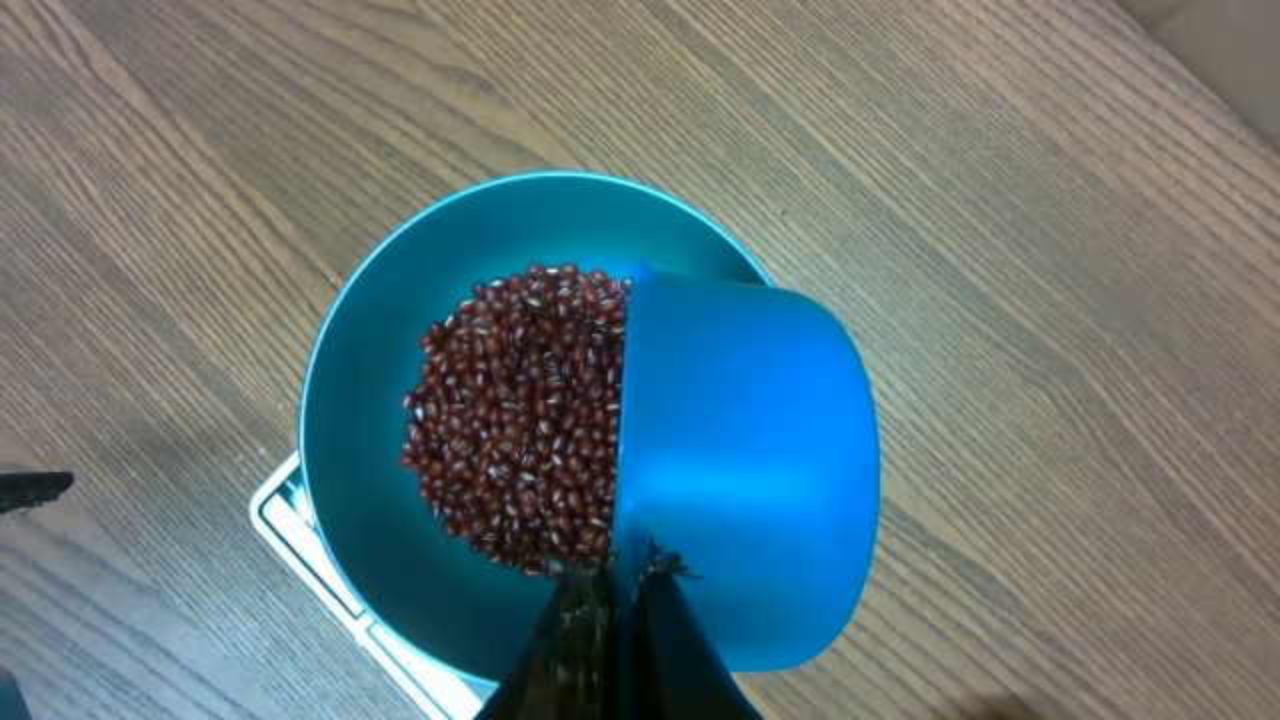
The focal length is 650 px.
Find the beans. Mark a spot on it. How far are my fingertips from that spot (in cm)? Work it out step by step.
Where the fingertips would meet: at (633, 595), depth ≈ 9.5 cm
Beans: at (519, 433), depth ≈ 25.7 cm
Forward = object depth − fingertip depth = 25.7 − 9.5 = 16.2 cm
Right of the fingertips ≈ -4.5 cm
Down from the fingertips ≈ -0.5 cm
Total distance = √(forward² + right² + down²) = √(16.2² + (-4.5)² + (-0.5)²) = 16.8 cm
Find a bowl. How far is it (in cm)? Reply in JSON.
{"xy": [353, 419], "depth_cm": 23.2}
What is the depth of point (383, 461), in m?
0.246
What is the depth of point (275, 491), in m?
0.291
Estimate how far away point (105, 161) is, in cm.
31.5
